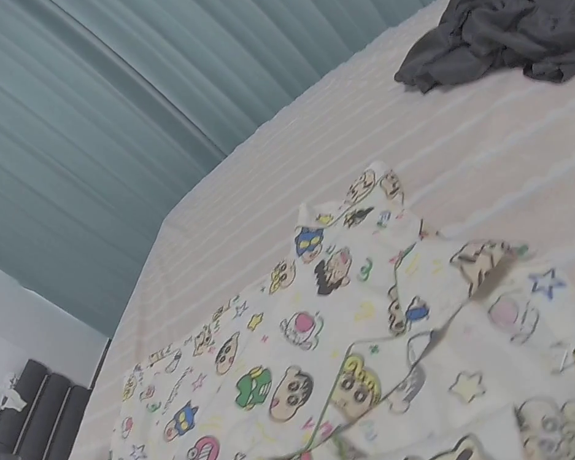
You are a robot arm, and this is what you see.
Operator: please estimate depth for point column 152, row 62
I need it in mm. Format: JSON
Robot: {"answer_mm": 1361}
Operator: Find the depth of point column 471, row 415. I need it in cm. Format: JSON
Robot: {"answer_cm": 15.3}
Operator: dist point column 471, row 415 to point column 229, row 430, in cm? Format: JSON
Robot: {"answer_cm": 22.1}
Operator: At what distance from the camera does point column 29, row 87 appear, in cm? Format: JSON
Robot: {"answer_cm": 131.9}
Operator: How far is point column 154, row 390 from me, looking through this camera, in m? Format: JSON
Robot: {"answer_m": 0.421}
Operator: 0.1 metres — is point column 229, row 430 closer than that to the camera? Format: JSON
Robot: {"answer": false}
